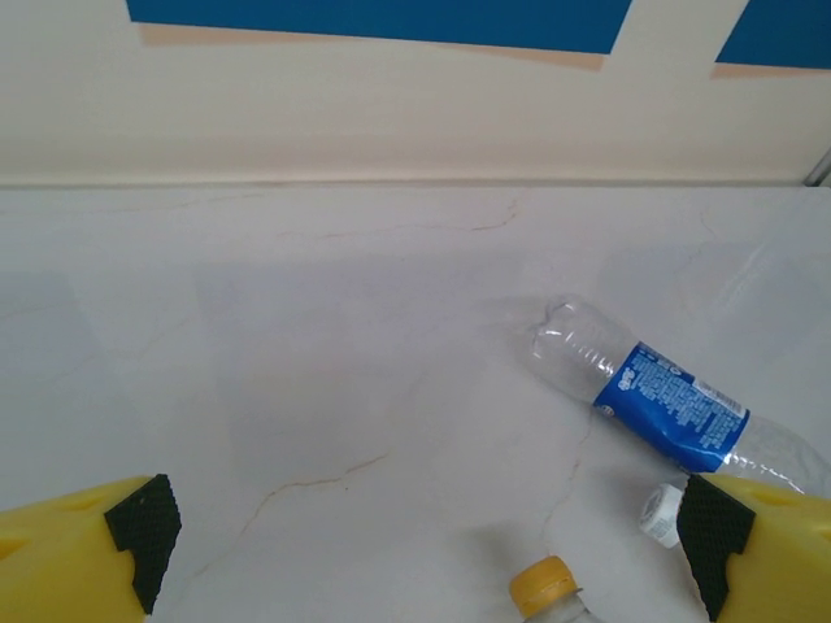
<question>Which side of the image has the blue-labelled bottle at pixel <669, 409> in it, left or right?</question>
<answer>right</answer>
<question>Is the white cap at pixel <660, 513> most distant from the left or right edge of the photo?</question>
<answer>left</answer>
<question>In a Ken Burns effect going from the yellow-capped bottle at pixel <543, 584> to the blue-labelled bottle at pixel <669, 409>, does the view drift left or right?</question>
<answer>right</answer>
